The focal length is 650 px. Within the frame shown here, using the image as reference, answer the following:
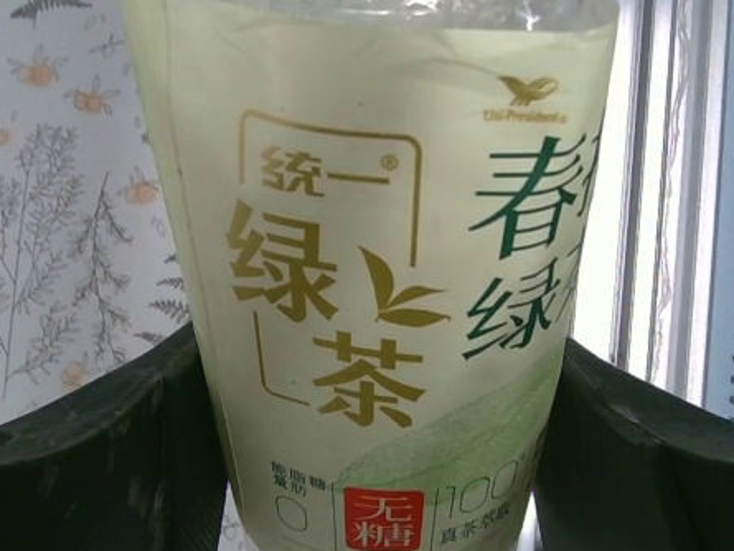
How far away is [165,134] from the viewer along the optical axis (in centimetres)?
7.3

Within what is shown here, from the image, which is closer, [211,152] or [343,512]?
[211,152]

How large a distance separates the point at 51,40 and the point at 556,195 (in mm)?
382

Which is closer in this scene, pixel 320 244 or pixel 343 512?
pixel 320 244

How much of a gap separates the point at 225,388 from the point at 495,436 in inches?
1.55

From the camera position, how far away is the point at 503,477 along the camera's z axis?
99 mm

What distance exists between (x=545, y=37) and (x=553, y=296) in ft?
0.115

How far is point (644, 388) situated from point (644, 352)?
0.870 feet

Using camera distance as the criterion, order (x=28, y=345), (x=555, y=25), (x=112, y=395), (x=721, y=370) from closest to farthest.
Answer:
(x=555, y=25), (x=112, y=395), (x=721, y=370), (x=28, y=345)

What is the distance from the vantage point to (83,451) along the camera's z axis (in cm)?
7.3

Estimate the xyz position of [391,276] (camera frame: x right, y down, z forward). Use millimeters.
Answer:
(3, 0, 73)

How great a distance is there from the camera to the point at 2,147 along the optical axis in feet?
1.206

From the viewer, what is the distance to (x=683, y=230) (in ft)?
1.113

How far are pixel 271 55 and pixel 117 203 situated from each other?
328 mm

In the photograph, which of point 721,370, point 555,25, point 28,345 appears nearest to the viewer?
point 555,25

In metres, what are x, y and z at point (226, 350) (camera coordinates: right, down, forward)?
(-0.019, 0.010, 0.090)

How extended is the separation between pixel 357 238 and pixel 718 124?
338 millimetres

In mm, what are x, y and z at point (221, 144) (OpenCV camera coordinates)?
(-16, -14, 69)

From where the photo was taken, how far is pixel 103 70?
0.365m

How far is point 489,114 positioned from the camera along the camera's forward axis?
0.206 ft

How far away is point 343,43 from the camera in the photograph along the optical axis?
0.060 m

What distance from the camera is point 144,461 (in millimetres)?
90

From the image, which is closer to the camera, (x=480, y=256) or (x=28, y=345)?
(x=480, y=256)
